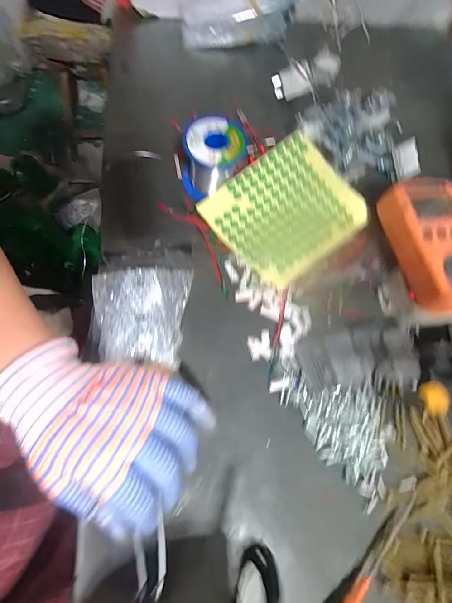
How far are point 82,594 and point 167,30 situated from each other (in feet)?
2.272

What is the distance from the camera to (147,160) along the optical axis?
1.067ft

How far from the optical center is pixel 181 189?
341 millimetres

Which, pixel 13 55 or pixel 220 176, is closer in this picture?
pixel 220 176

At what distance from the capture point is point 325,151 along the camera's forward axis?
1.263 feet

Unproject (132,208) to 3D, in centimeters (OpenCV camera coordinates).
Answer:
(-10.6, -10.6, 32.4)

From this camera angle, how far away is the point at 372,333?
11.94 inches

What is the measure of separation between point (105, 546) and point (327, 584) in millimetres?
172

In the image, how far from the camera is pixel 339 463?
11.07 inches

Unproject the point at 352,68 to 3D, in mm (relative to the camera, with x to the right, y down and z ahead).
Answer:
(180, -335, 420)

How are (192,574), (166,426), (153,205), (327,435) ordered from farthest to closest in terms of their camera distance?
(153,205) → (327,435) → (192,574) → (166,426)

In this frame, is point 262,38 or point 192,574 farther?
point 262,38

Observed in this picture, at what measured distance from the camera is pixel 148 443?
0.204 meters

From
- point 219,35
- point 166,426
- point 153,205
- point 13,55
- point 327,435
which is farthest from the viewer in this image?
point 13,55

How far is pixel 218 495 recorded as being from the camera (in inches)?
10.31

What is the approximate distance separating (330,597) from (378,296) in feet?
0.834

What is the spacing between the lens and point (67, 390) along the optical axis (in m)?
0.207

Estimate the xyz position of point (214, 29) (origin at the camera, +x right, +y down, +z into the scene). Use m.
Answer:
(-0.016, -0.385, 0.394)

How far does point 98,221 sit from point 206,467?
2.841 ft

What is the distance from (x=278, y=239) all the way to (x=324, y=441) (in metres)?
0.195

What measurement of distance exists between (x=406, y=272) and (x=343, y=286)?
0.056 m

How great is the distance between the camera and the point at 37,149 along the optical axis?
133.2 cm

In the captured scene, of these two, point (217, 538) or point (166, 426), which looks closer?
point (166, 426)
